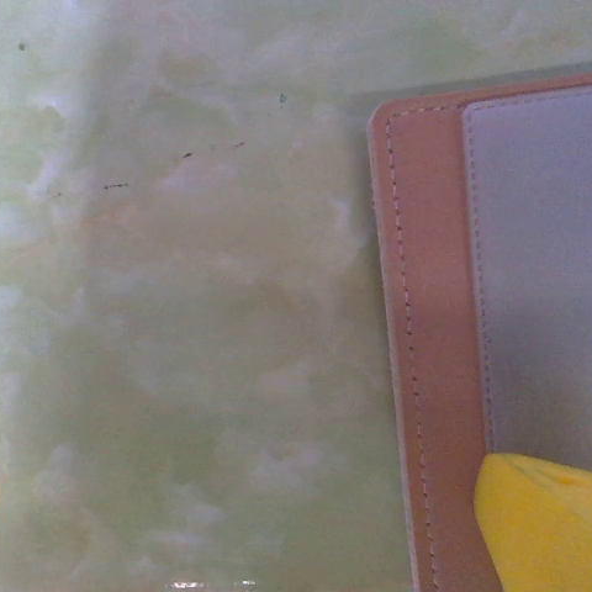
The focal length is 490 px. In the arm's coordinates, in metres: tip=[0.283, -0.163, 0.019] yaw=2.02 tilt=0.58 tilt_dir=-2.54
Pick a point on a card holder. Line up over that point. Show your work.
Card holder: pixel (497, 181)
Spot straight below the gripper: (237, 438)
Offset right in the picture ~ 0.052 m
Offset up in the picture ~ 0.053 m
Picture right, in the arm's axes = (cos(yaw), sin(yaw)) = (cos(2.02), sin(2.02)) = (-0.434, 0.901)
Picture up, in the arm's axes = (-sin(yaw), cos(yaw)) = (-0.901, -0.434)
Move = offset right * picture right + offset up * picture up = 0.052 * (-0.434, 0.901) + 0.053 * (-0.901, -0.434) = (-0.070, 0.024) m
Target = tip + move = (0.283, -0.163) + (-0.070, 0.024) = (0.213, -0.139) m
Distance to move = sqrt((-0.070)**2 + 0.024**2) = 0.074 m
Lined up before the move (within 0.02 m)? 0.074 >= 0.02, so no
